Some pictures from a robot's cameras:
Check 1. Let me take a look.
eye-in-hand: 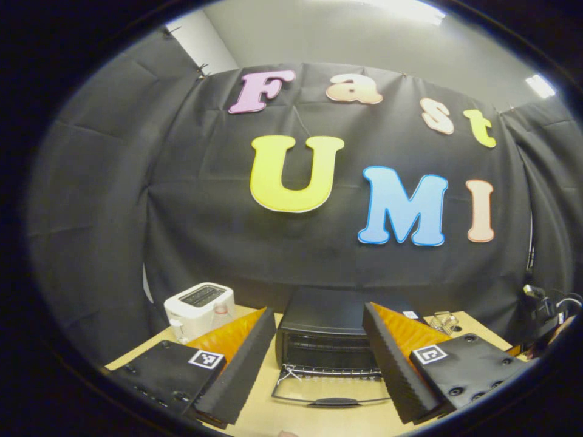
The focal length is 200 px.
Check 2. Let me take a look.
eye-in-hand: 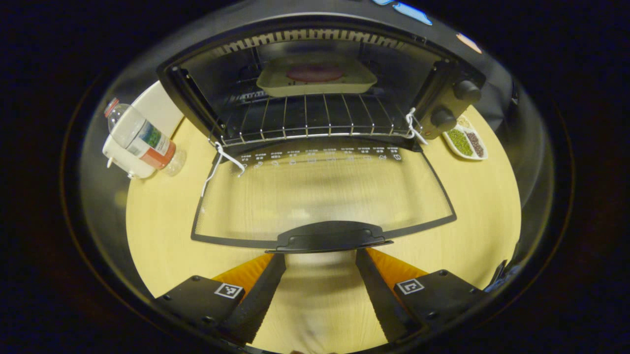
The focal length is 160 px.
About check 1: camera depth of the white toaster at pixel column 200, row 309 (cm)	43.4
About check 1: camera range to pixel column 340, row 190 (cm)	67.4
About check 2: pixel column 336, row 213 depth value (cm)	17.3
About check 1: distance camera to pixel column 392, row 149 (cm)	66.0
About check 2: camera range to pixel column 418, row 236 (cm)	15.8
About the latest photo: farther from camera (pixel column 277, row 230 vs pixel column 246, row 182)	pixel column 246, row 182
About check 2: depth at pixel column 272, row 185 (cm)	18.9
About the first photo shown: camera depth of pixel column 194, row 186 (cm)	73.9
